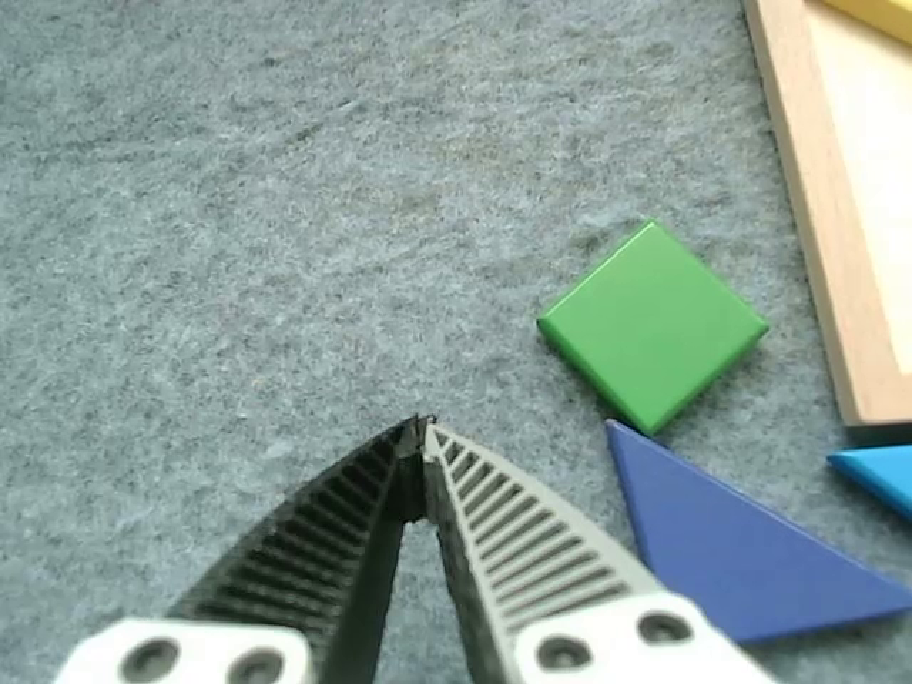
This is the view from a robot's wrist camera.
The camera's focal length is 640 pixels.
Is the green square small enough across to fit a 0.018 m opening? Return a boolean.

false

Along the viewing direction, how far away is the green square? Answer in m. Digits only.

0.137

